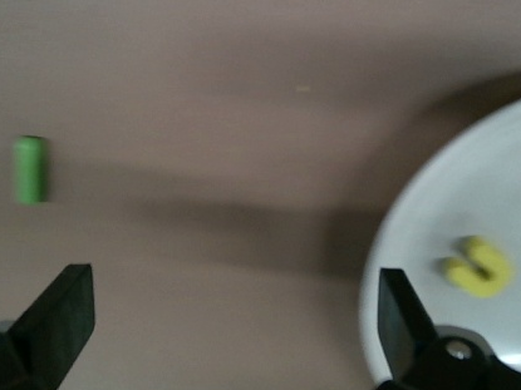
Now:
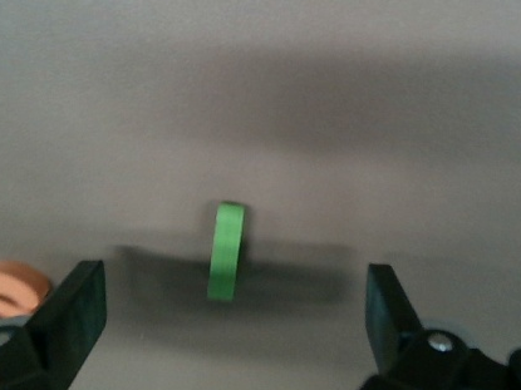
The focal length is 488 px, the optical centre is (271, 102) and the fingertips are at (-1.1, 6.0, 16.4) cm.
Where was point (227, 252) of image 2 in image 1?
[29, 170]
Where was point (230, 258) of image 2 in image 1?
[31, 174]
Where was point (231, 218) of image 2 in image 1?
[29, 147]
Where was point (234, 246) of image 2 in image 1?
[32, 165]
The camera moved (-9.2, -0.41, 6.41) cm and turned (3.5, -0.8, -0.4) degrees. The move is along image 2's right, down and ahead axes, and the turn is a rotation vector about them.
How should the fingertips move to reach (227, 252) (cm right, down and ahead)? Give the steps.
Match in image 1: (29, 170)
Lens distortion: small
With the camera's turn undone = (29, 170) rotated by (-3.5, 0.8, 0.4) degrees = (34, 198)
Parallax in x = 34 - 227 = -193 px
Pixels from centre = 34 - 271 = -237 px
Depth = (focal length · move right - pixels from centre · move ahead) / parallax = (488 · (-9.2) - (-237) · 6.41) / (-193) = (-4489.6 - (-1519.17)) / (-193) = -2970.43 / (-193) = 15.4 cm
Right of the camera = (x - centre x) · depth / focal length = (227 - 271) · 15.4 / 488 = -1.4 cm
Down from the camera = (y - centre y) · depth / focal length = (252 - 102) · 15.4 / 488 = 4.7 cm
From the fingertips = (right, down, depth) - fingertips = (-1.4, 4.7, 15.4) - (-1.1, 6.0, 16.4) = (-0.3, -1.3, -1.0) cm
If I closed now, would that point be between the fingertips? maybe
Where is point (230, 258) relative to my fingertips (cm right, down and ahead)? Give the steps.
Match in image 1: (31, 174)
Lens distortion: small
With the camera's turn undone = (31, 174) rotated by (-3.5, 0.8, 0.4) degrees = (36, 203)
Parallax in x = 36 - 230 = -194 px
Pixels from centre = 36 - 271 = -235 px
Depth = (focal length · move right - pixels from centre · move ahead) / parallax = (488 · (-9.2) - (-235) · 6.41) / (-194) = (-4489.6 - (-1506.35)) / (-194) = -2983.25 / (-194) = 15.4 cm
Right of the camera = (x - centre x) · depth / focal length = (230 - 271) · 15.4 / 488 = -1.3 cm
Down from the camera = (y - centre y) · depth / focal length = (258 - 102) · 15.4 / 488 = 4.9 cm
From the fingertips = (right, down, depth) - fingertips = (-1.3, 4.9, 15.4) - (-1.1, 6.0, 16.4) = (-0.2, -1.1, -1.0) cm
If I closed now, would that point be between the fingertips? maybe
